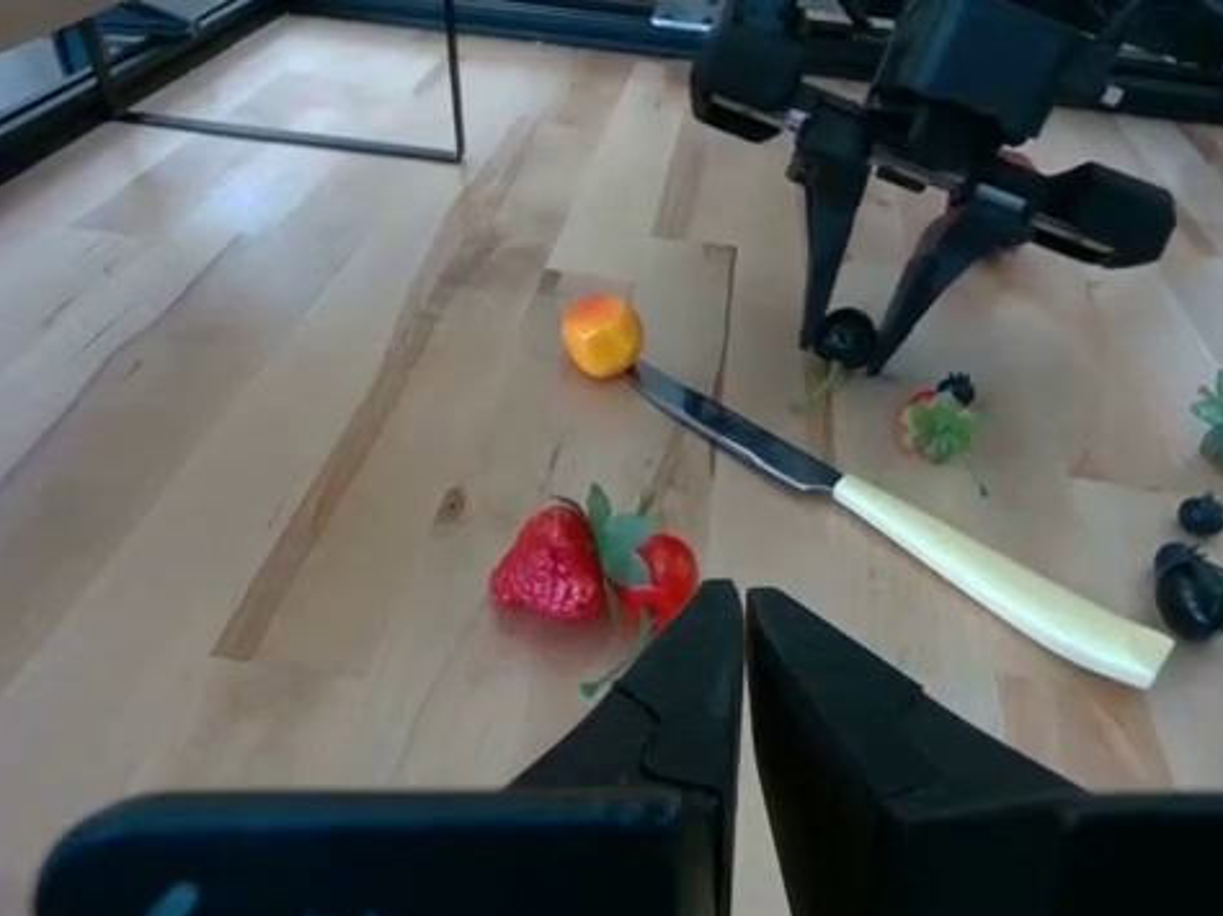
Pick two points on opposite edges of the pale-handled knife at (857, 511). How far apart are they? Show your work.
Physical size ≈ 18.4 cm
Endpoints: (656, 406), (1159, 669)
Size in pixels = √((1159 − 656)² + (669 − 406)²) = 568 px
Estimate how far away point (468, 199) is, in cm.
43.0
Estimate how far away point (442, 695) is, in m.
0.222
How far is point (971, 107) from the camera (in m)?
0.270
